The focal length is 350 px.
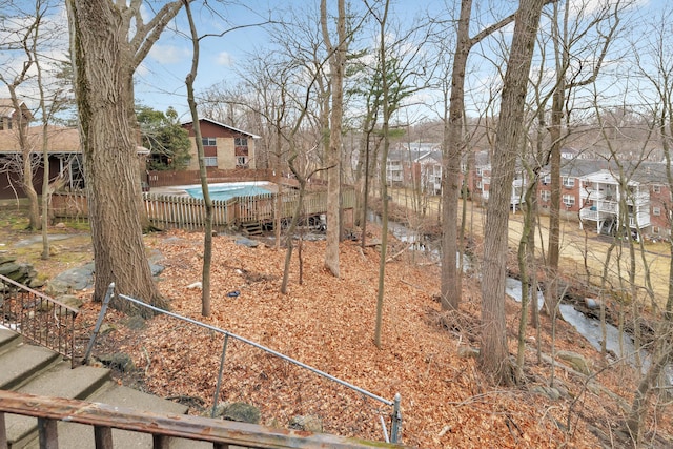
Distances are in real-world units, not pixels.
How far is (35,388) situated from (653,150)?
11714mm

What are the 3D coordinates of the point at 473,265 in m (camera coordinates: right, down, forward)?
(5.34, 1.60, 13.71)

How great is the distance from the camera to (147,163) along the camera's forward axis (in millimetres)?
23438

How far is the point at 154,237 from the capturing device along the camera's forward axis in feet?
35.1

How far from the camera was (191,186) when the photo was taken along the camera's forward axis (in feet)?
77.4

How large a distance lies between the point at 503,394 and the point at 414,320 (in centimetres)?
317

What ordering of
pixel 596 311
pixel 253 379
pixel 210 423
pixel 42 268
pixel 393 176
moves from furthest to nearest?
pixel 393 176
pixel 596 311
pixel 42 268
pixel 253 379
pixel 210 423

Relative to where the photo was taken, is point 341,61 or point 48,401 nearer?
point 48,401

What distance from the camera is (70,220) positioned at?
1206 cm

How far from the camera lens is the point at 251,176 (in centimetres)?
2641

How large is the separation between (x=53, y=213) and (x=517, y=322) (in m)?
15.7

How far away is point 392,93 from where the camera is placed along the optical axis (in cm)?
1271

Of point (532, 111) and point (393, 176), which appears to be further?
point (393, 176)

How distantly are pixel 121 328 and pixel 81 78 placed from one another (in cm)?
324

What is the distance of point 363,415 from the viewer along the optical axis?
412 cm

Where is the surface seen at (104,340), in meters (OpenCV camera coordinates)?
(-2.79, 1.39, 4.23)

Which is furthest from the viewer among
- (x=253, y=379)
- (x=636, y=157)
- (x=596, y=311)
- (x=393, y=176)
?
(x=393, y=176)

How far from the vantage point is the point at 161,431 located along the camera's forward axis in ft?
3.19

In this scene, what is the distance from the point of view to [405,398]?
16.0 feet

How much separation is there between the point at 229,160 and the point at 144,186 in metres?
9.77

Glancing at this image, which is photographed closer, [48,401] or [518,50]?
[48,401]

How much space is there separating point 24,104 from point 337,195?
29.8 ft

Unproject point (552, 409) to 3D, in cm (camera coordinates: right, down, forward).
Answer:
(346, 296, 564)
